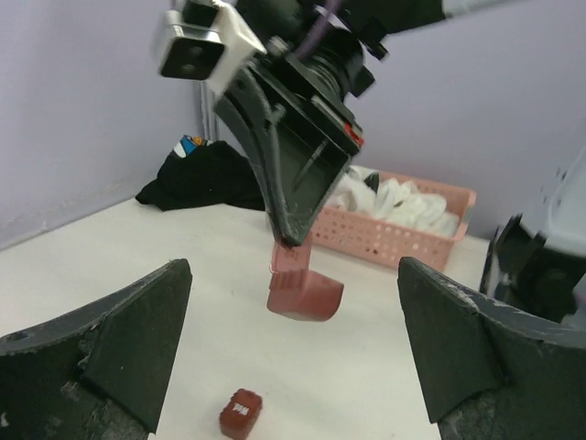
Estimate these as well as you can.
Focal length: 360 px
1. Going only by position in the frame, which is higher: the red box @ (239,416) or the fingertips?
The fingertips.
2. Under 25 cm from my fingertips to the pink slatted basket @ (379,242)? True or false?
False.
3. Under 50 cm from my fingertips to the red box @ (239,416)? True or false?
True.
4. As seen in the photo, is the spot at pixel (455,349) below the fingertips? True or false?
True.
